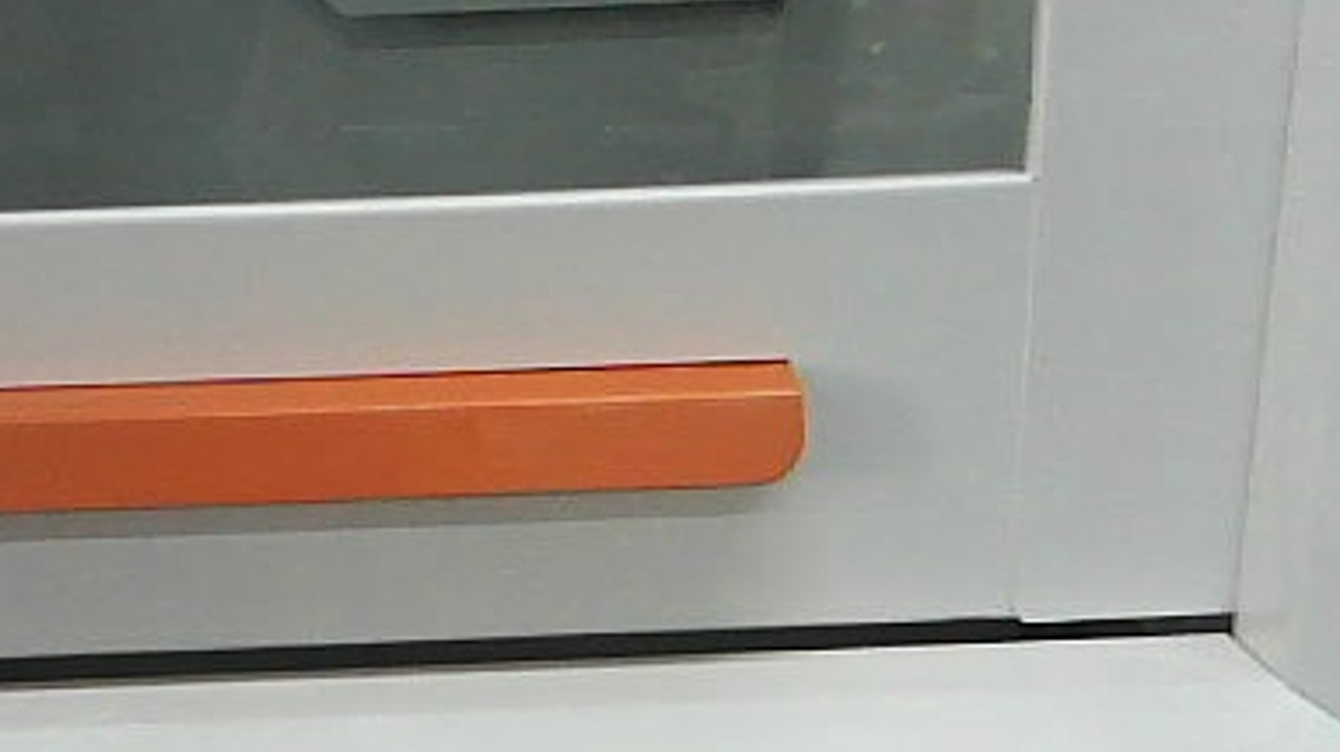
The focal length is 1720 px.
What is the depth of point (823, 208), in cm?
39.2
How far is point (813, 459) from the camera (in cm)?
41.5
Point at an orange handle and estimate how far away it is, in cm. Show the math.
Position in the image: (593, 428)
Opposite edges: (114, 388), (118, 510)
Span in the image = sqrt((118 - 114)^2 + (510 - 388)^2) = 122 px
True span: about 2.8 cm
Depth = focal length * true span / span in the image = 1720 * 2.8 / 122 = 39.5 cm
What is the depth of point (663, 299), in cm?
39.9
